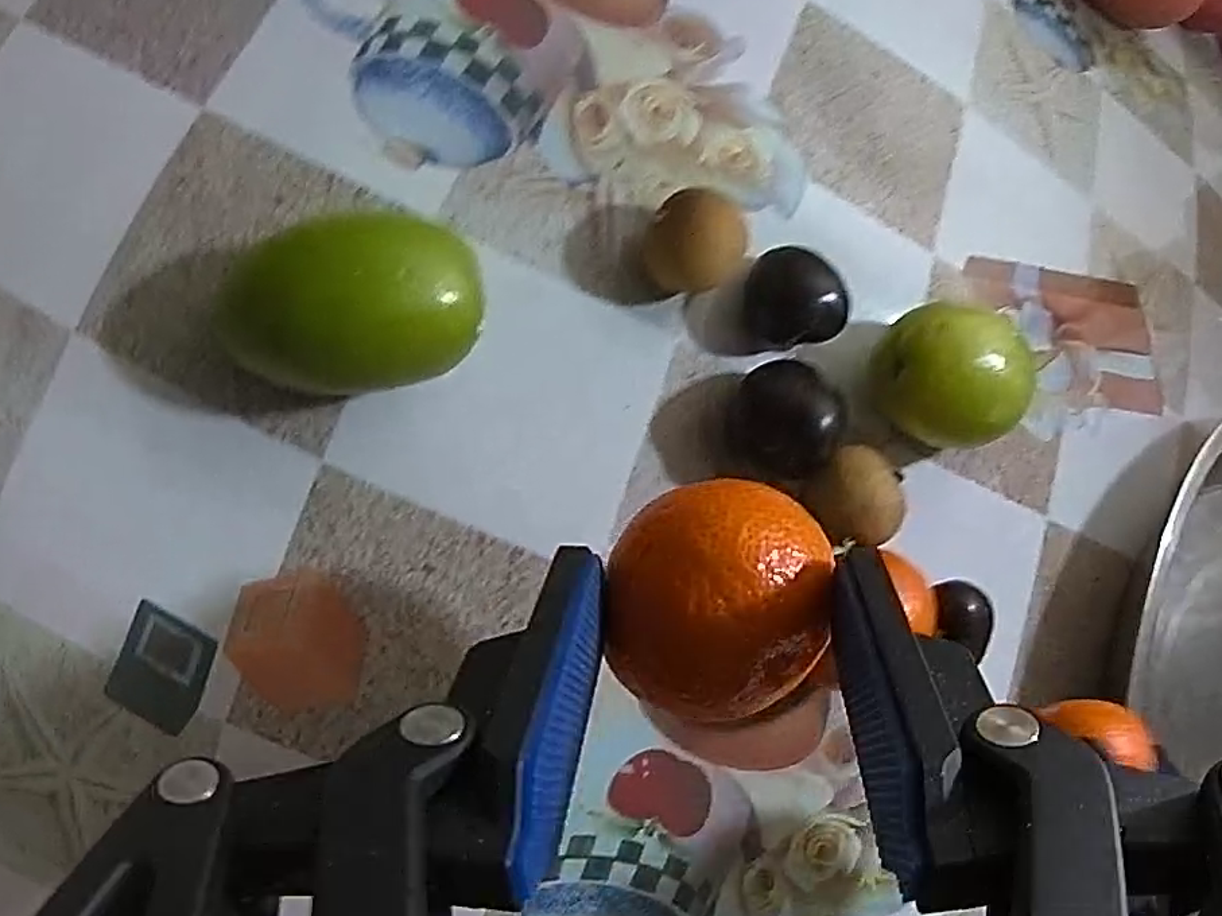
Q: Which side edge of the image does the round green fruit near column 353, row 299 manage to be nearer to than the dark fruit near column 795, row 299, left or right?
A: left
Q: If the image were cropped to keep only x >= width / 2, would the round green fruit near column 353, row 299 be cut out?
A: yes
